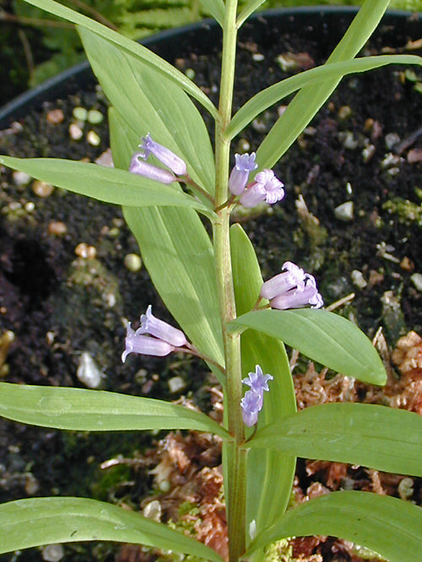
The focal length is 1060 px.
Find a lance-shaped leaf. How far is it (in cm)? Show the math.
Pixel: (278, 393)
Edges: (238, 224), (273, 520)
Span in pixels = sqrt((273 - 238)^2 + (520 - 224)^2) = 298 px
Real span ≈ 7.4 cm
Distance from the camera = focal length * real span / span in pixels = 1060 * 7.4 / 298 = 26.3 cm
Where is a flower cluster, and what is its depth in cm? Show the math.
Pixel: (154, 339)
Edges: (126, 339), (184, 334)
Span in pixels = sqrt((184 - 126)^2 + (339 - 334)^2) = 58 px
Real span ≈ 1.3 cm
Distance from the camera = focal length * real span / span in pixels = 1060 * 1.3 / 58 = 23.8 cm
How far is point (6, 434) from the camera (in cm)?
34.3
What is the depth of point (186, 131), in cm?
25.7
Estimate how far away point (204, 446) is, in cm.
31.7
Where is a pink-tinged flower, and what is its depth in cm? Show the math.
Pixel: (292, 289)
Edges: (262, 286), (319, 293)
Span in pixels = sqrt((319 - 262)^2 + (293 - 286)^2) = 57 px
Real span ≈ 1.3 cm
Distance from the camera = focal length * real span / span in pixels = 1060 * 1.3 / 57 = 24.2 cm
